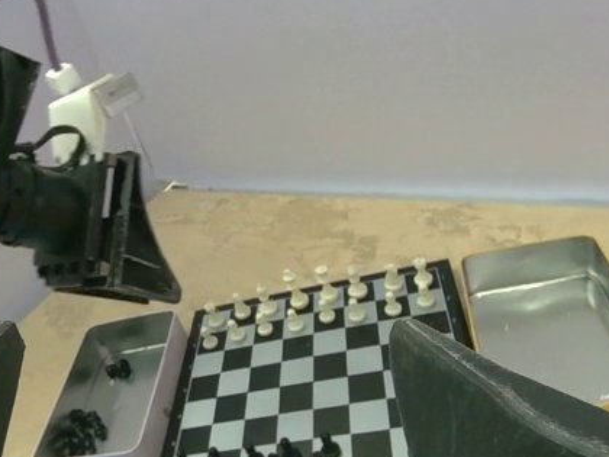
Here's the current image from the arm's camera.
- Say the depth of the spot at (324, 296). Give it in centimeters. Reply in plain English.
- The z-distance from the camera to the spot at (324, 296) is 66.1 cm.
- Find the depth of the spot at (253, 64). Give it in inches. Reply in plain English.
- The estimated depth of the spot at (253, 64) from the camera is 32.7 in.
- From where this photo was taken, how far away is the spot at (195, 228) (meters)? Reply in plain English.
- The range from the camera to the spot at (195, 228) is 0.902 m.
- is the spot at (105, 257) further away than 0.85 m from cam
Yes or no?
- no
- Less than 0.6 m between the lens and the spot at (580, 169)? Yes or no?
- no
